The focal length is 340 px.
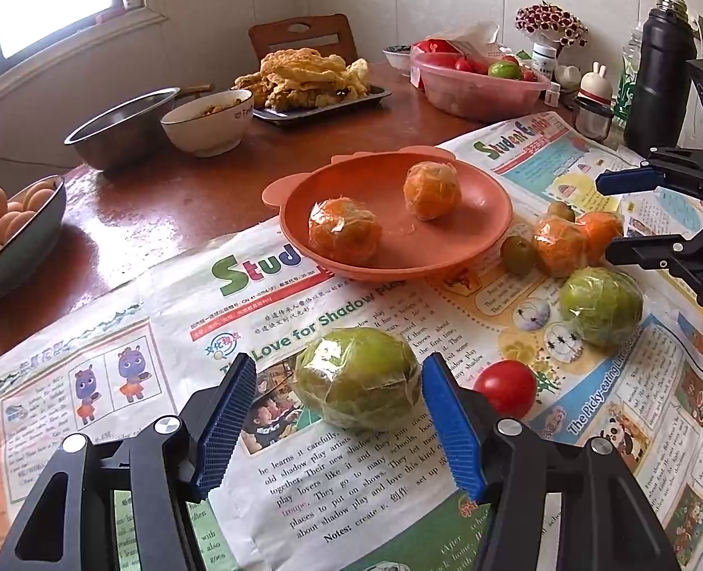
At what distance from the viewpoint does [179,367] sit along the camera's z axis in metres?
0.157

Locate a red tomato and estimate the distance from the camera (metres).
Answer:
(504,387), 0.123 metres

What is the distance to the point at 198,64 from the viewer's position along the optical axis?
3.077 feet

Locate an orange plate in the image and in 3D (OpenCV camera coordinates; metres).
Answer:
(480,224), at (0.089, -0.041, 0.217)

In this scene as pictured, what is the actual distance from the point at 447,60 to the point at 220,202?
1.449 ft

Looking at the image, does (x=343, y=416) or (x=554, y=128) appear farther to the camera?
(x=554, y=128)

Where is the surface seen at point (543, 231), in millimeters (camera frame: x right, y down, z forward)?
(121, -33, 185)

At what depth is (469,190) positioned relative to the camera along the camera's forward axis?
23.9 cm

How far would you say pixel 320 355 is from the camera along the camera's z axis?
0.126 meters

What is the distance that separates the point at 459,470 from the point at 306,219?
0.176m

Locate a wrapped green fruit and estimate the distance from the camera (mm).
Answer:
(358, 379), 114 mm

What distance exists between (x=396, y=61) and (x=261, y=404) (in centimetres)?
65.6

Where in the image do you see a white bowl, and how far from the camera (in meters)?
(207, 119), 0.296 meters

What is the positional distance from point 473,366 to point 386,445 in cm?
5.8

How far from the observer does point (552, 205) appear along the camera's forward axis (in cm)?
22.3

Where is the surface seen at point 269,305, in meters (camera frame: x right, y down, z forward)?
(-0.046, 0.011, 0.185)

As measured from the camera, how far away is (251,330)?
172 mm

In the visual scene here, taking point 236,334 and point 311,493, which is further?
point 236,334

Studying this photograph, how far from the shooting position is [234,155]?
1.134 feet

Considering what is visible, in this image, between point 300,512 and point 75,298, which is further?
point 75,298

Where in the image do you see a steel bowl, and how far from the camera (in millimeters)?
[120,124], 302 millimeters

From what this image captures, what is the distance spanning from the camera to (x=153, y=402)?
0.143 metres
